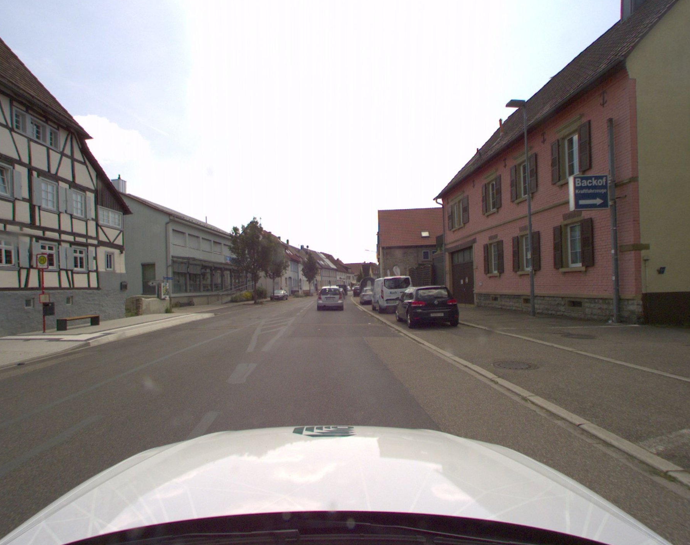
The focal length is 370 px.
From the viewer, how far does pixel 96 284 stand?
17706mm

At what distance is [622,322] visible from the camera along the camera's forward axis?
1142 cm

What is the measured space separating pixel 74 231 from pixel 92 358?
10484 millimetres

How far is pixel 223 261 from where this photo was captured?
43884 millimetres

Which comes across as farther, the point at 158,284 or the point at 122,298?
the point at 158,284

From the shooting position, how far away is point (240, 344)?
9.94 meters

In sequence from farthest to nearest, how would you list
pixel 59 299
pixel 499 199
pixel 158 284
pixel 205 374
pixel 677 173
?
pixel 158 284
pixel 499 199
pixel 59 299
pixel 677 173
pixel 205 374

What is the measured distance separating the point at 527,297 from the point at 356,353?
1091 centimetres

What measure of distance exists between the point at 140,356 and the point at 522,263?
15240mm

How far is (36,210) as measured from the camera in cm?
1410

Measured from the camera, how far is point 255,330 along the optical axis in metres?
13.4

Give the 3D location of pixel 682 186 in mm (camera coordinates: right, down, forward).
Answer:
(9319, -2340, 11188)

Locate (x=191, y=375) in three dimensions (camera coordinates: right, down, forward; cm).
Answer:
(-273, 180, 633)

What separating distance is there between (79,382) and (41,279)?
10437 millimetres

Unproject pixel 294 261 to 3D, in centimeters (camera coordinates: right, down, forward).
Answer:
(-1000, -191, 7142)

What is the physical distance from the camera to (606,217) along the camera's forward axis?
1213cm

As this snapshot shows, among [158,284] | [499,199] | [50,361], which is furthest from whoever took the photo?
[158,284]

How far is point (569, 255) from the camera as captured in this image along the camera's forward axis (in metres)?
14.0

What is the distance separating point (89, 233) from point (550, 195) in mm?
20374

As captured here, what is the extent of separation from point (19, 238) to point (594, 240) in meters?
20.3

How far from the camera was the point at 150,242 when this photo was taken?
31.9 metres

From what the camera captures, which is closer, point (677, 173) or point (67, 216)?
point (677, 173)

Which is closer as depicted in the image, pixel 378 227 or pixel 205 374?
pixel 205 374
